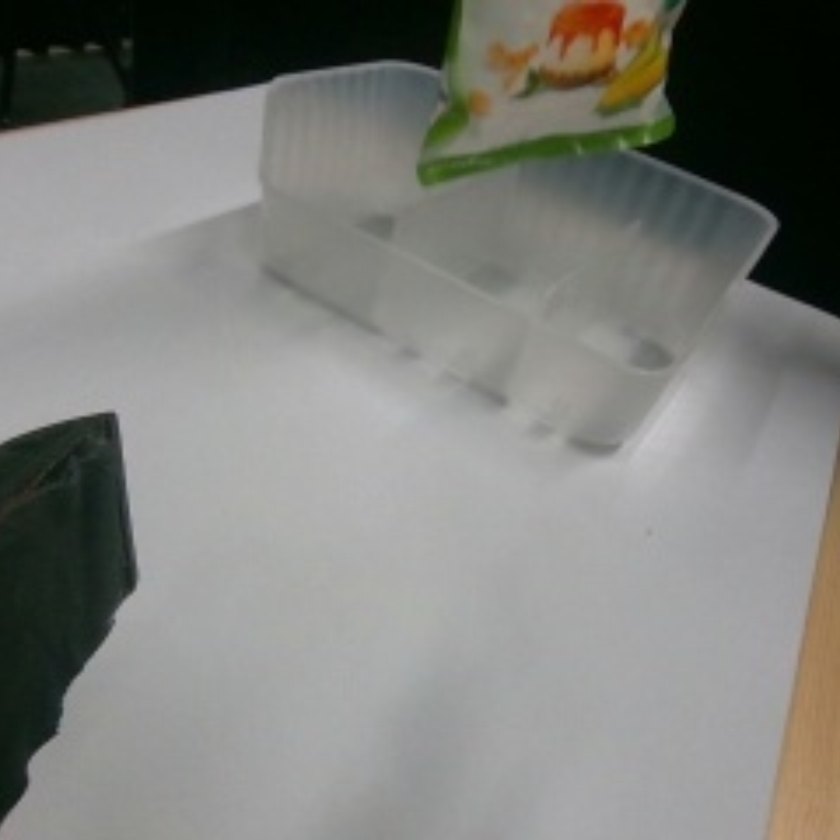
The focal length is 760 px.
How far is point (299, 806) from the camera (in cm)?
19.5
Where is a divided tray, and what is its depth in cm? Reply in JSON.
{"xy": [512, 264], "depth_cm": 44.9}
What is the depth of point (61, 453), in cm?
7.9
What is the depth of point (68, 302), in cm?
33.7
